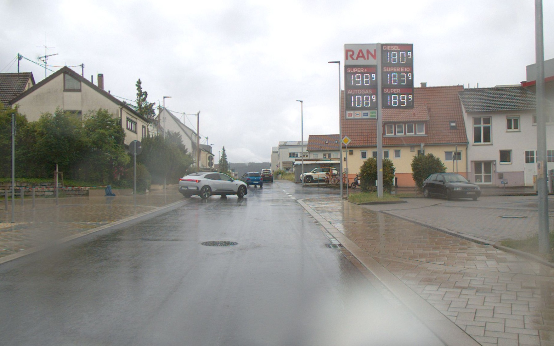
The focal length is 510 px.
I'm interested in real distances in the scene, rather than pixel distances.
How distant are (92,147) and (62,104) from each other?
7220 millimetres

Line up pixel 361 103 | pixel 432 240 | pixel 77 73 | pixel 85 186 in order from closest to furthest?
pixel 432 240 < pixel 361 103 < pixel 85 186 < pixel 77 73

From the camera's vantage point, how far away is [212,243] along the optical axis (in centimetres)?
1120

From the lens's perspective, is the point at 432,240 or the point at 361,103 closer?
the point at 432,240

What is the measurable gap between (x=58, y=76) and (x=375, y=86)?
94.8ft

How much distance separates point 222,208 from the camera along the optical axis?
104 feet

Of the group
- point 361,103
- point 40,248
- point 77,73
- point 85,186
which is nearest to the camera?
point 40,248

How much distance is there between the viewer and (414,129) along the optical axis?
48971 mm

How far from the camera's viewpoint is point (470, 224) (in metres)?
13.8

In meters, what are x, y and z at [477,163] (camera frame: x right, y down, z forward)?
(18.91, -0.83, 47.64)

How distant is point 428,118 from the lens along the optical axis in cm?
4869

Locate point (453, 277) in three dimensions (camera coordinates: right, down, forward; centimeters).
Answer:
(254, 143, 729)

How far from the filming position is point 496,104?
47728mm

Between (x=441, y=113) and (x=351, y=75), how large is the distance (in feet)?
85.2

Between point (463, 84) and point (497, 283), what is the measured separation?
48.4 metres

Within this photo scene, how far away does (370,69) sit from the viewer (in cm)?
2521

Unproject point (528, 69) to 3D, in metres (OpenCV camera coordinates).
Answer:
(10.44, -4.08, 21.00)

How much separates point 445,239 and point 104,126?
106 ft

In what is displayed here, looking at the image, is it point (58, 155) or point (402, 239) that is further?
point (58, 155)

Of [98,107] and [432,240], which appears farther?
[98,107]

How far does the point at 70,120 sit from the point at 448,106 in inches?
1372

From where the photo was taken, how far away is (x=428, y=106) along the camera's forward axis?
167ft

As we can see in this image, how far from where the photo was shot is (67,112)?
37447mm
